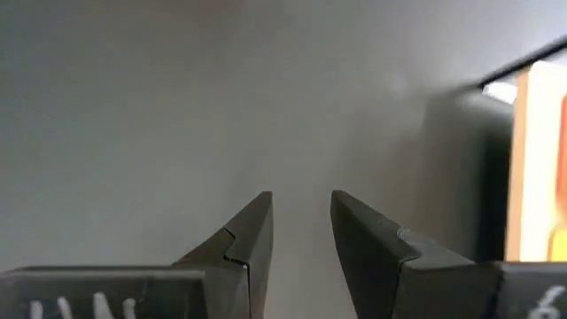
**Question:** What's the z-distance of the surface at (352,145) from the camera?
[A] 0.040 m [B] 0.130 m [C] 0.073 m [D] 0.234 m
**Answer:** [D] 0.234 m

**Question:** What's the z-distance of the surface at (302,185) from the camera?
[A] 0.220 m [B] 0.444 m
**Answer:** [A] 0.220 m

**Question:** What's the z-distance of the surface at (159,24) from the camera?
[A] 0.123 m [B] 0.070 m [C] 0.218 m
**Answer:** [C] 0.218 m

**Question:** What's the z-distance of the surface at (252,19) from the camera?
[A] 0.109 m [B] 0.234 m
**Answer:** [B] 0.234 m

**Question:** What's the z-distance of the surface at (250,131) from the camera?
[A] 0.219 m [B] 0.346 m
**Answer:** [A] 0.219 m

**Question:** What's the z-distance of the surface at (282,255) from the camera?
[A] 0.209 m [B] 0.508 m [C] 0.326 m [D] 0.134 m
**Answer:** [A] 0.209 m

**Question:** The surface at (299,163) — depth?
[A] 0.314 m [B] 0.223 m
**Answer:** [B] 0.223 m

